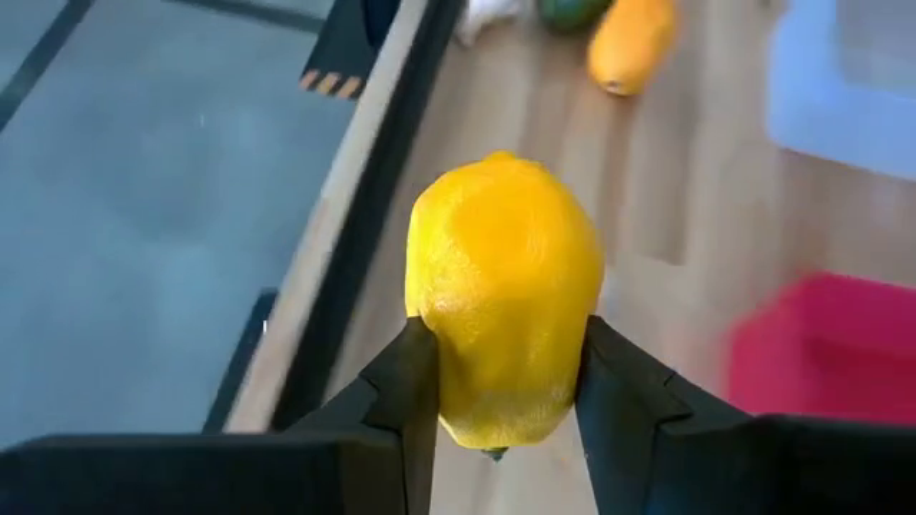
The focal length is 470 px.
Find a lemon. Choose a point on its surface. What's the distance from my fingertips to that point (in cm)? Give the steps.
Where the fingertips would meet: pixel (504, 342), depth ≈ 11.0 cm
Lemon: pixel (504, 278), depth ≈ 8.9 cm
Ahead = object depth − fingertip depth = 8.9 − 11.0 = -2.1 cm
Right of the fingertips ≈ -0.2 cm
Down from the fingertips ≈ -1.6 cm
Distance = √(ahead² + right² + down²) = √((-2.1)² + (-0.2)² + (-1.6)²) = 2.6 cm
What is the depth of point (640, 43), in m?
0.289
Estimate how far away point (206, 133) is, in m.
1.291
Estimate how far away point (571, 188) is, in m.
0.299
